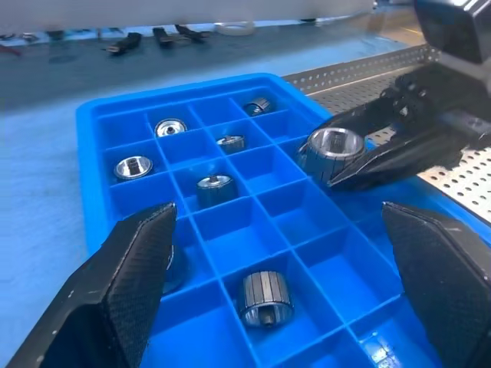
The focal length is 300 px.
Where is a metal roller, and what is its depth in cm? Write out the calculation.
Location: (265, 304)
Endpoints: (265, 271), (265, 326)
Span in pixels = 326 - 271 = 55 px
True span: about 3.4 cm
Distance = focal length * true span / span in pixels = 300 * 3.4 / 55 = 18.5 cm
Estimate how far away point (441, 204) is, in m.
0.21
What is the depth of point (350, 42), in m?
0.69
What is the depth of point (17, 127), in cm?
38.3
